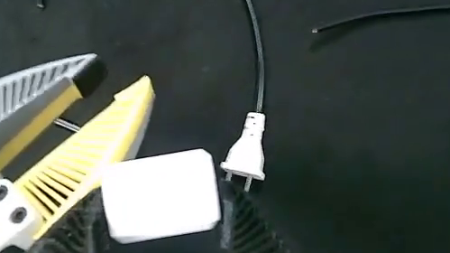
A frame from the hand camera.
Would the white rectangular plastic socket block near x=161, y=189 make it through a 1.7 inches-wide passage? Yep
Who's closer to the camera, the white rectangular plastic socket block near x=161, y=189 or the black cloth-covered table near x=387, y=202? The white rectangular plastic socket block
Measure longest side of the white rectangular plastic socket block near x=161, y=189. Approximately 1.4 inches
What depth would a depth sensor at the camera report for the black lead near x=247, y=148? Approximately 9.4 inches
